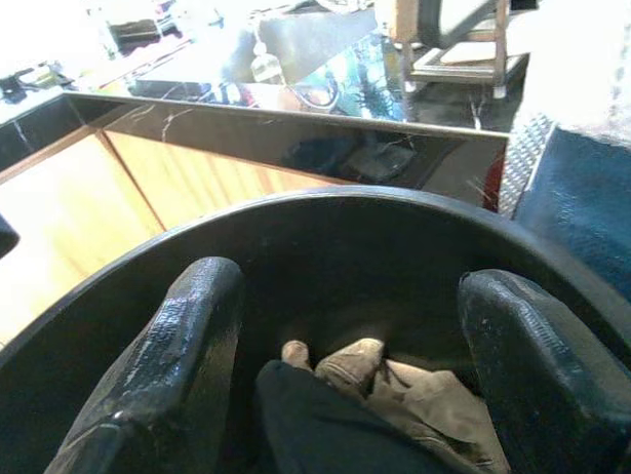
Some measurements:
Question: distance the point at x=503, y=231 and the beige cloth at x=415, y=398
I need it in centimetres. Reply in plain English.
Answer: The actual distance between the point at x=503, y=231 and the beige cloth at x=415, y=398 is close to 15.6 cm.

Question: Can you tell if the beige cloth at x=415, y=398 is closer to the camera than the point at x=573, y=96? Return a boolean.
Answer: False

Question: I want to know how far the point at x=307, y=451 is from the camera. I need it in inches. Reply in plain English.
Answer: The distance between the lens and the point at x=307, y=451 is 9.5 in.

